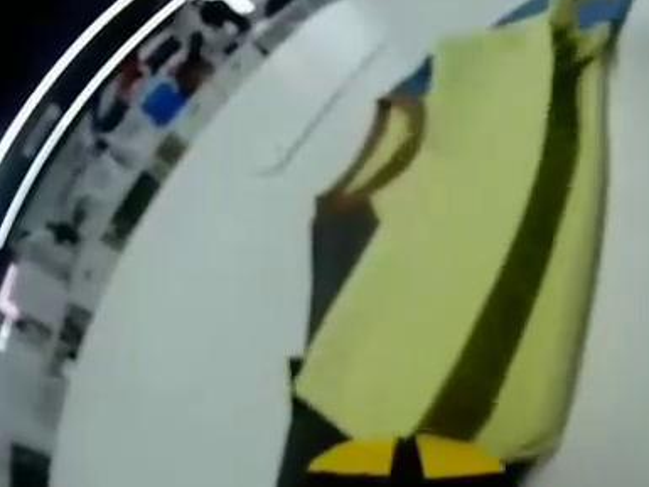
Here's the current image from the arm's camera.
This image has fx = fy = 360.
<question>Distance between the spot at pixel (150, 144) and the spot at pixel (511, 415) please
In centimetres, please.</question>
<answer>~242.2 centimetres</answer>
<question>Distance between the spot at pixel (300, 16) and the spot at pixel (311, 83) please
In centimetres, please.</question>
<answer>~202.9 centimetres</answer>
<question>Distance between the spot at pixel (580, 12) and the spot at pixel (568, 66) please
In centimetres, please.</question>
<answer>~13.2 centimetres</answer>
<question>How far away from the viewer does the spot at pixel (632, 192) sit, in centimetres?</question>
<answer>Maybe 13.0 centimetres.</answer>
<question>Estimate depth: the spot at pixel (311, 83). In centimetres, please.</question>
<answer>The spot at pixel (311, 83) sits about 53.1 centimetres away.</answer>
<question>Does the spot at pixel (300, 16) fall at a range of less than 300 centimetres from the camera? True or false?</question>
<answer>true</answer>
